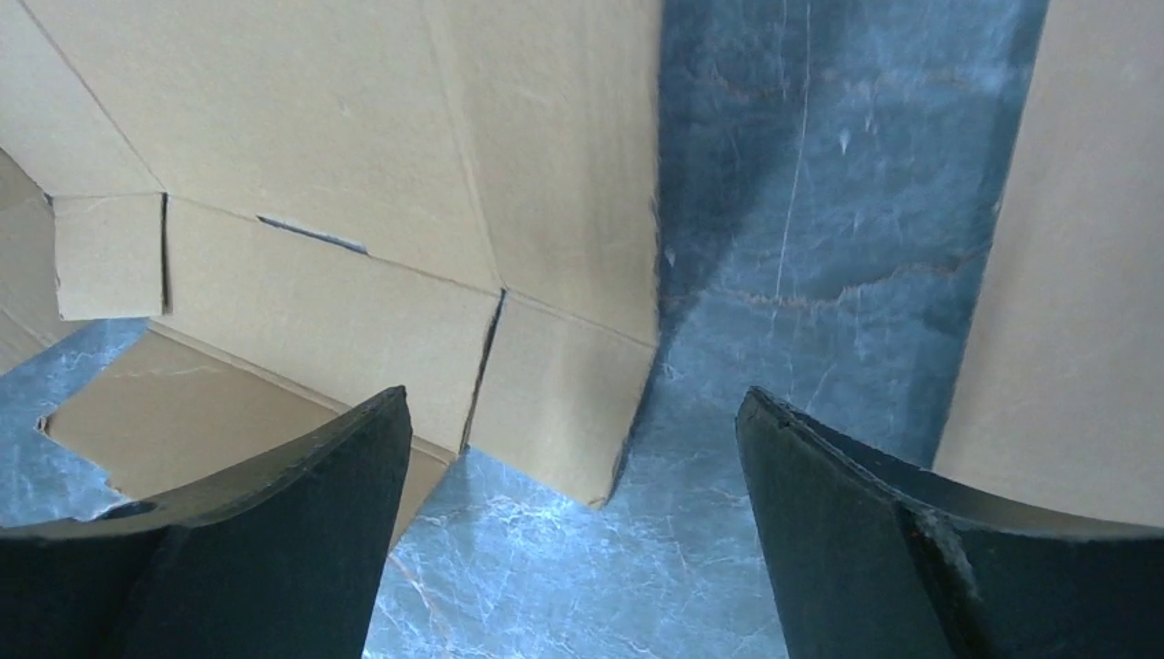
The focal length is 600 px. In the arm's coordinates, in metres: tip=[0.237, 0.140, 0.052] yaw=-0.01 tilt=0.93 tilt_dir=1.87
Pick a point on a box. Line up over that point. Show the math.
Box: pixel (345, 177)
Where the gripper would land: (625, 382)
Error right in the picture ≈ -0.089 m
Error up in the picture ≈ 0.067 m
Picture right, in the arm's axes = (cos(yaw), sin(yaw)) = (cos(-0.01), sin(-0.01)) = (1.000, -0.010)
Picture up, in the arm's axes = (-sin(yaw), cos(yaw)) = (0.010, 1.000)
Move = error right × picture right + error up × picture up = -0.089 × (1.000, -0.010) + 0.067 × (0.010, 1.000) = (-0.088, 0.068) m
New position = tip + move = (0.237, 0.140) + (-0.088, 0.068) = (0.149, 0.208) m
Length of the move = √((-0.088)² + 0.068²) = 0.111 m
Lined up before moving (within 0.02 m)? 0.111 ≥ 0.02, so no
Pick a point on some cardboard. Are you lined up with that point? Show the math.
Cardboard: pixel (1053, 442)
Where the gripper would land: (625, 382)
Error right in the picture ≈ 0.110 m
Error up in the picture ≈ -0.009 m
Picture right, in the arm's axes = (cos(yaw), sin(yaw)) = (cos(-0.01), sin(-0.01)) = (1.000, -0.010)
Picture up, in the arm's axes = (-sin(yaw), cos(yaw)) = (0.010, 1.000)
Move = error right × picture right + error up × picture up = 0.110 × (1.000, -0.010) + (-0.009) × (0.010, 1.000) = (0.110, -0.010) m
New position = tip + move = (0.237, 0.140) + (0.110, -0.010) = (0.347, 0.130) m
Length of the move = √(0.110² + (-0.010)²) = 0.110 m
Lined up (within 0.02 m)? 0.110 ≥ 0.02, so no
